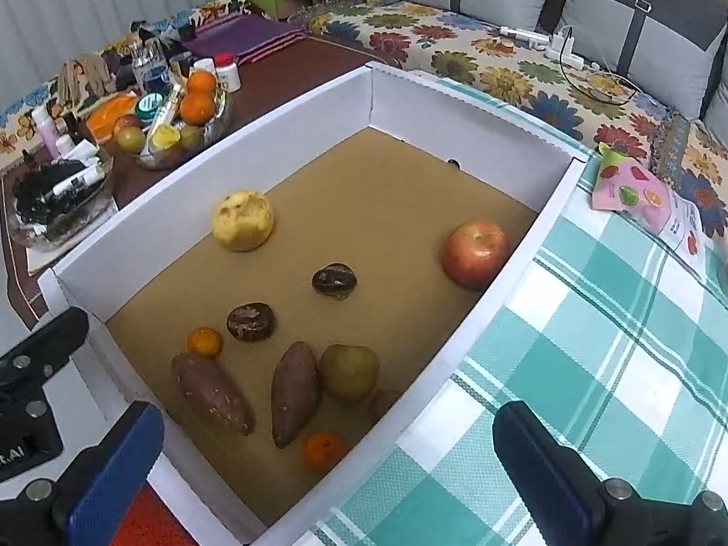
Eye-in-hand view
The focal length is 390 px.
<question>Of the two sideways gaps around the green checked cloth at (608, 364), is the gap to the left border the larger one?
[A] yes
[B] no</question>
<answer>A</answer>
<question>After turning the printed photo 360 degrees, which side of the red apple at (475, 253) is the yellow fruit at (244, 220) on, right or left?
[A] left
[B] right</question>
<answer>A</answer>
